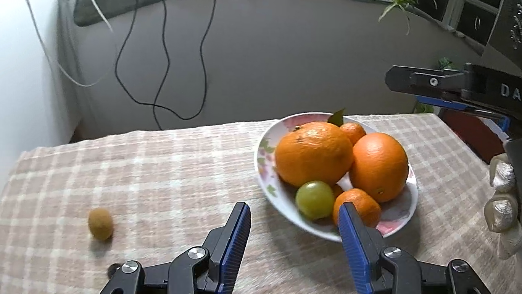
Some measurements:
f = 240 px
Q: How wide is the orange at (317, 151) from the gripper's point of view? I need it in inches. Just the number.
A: 2.7
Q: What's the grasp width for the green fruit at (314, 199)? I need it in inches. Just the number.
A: 1.2
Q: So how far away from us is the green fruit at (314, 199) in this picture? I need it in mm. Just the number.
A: 182
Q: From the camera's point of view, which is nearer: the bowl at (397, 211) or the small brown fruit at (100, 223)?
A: small brown fruit
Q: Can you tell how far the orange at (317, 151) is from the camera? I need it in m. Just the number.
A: 0.193
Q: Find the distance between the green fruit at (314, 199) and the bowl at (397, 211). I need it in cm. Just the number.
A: 9.2
